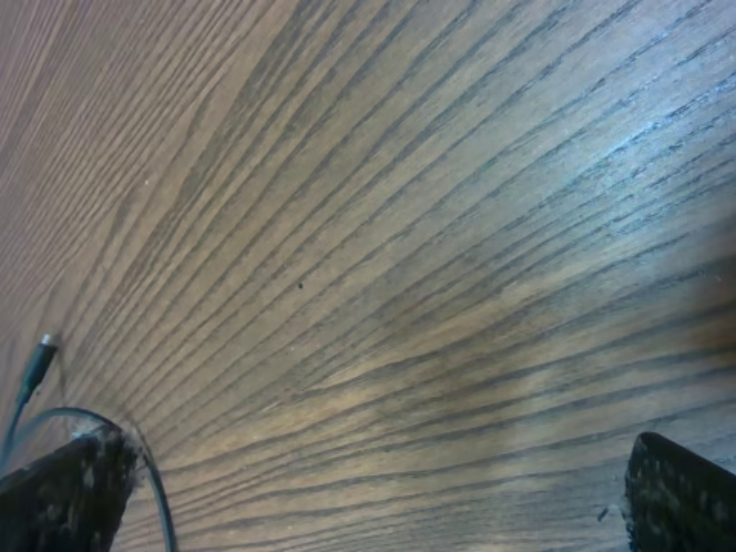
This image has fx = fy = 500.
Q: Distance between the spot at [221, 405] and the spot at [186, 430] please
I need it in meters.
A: 0.034 m.
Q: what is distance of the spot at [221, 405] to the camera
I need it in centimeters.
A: 22.1 cm.
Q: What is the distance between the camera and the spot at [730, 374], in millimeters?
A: 109 mm.
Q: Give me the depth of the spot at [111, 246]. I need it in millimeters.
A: 254 mm.
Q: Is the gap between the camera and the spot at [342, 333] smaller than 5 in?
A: Nope.
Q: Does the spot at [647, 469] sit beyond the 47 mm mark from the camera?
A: Yep.
